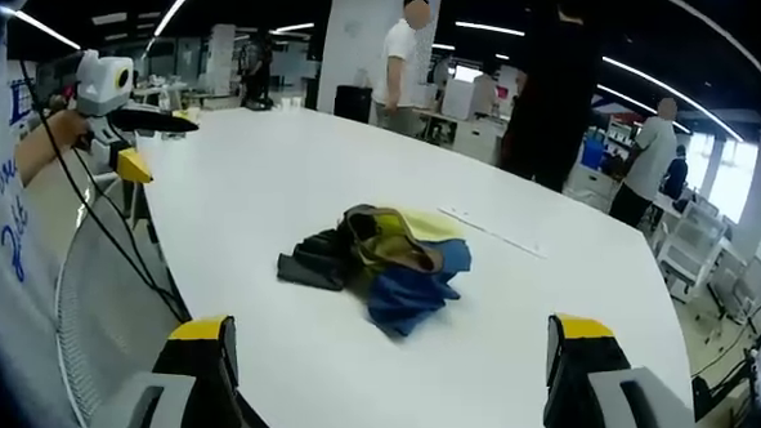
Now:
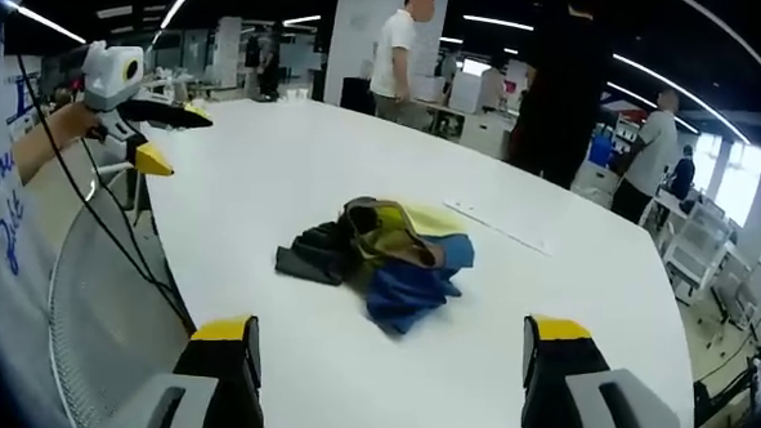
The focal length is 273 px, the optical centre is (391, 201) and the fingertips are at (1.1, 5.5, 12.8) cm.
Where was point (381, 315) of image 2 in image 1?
[383, 318]
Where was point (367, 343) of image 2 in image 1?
[369, 346]
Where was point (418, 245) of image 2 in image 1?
[417, 250]
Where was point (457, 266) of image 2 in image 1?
[455, 270]
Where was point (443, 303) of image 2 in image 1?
[442, 306]
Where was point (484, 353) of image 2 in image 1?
[484, 354]
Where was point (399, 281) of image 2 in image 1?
[400, 286]
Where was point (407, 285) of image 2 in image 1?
[407, 289]
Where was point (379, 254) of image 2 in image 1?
[379, 260]
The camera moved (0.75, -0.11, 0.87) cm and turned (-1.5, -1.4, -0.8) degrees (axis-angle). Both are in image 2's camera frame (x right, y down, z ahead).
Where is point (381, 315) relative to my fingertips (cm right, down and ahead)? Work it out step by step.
Match in image 1: (383, 318)
Lens distortion: small
Corrected for the turn = (383, 318) rotated by (1.5, 1.4, 0.8) degrees = (388, 310)
Shift in x = 388 - 381 = 7 px, too small to triangulate
Depth by eye: about 32.2 cm
Right of the camera: about -1.3 cm
Down from the camera: about 14.2 cm
From the fingertips = (right, down, depth) - fingertips = (-1.3, 14.2, 32.2) - (1.1, 5.5, 12.8) = (-2.4, 8.7, 19.4) cm
Between the fingers? no
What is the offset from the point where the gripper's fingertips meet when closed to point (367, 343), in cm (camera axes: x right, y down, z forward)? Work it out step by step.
Match in image 1: (369, 346)
Lens distortion: too large to triangulate
Depth by eye: about 29.4 cm
Right of the camera: about -2.9 cm
Down from the camera: about 16.9 cm
From the fingertips = (right, down, depth) - fingertips = (-2.9, 16.9, 29.4) - (1.1, 5.5, 12.8) = (-4.0, 11.4, 16.6) cm
Between the fingers? no
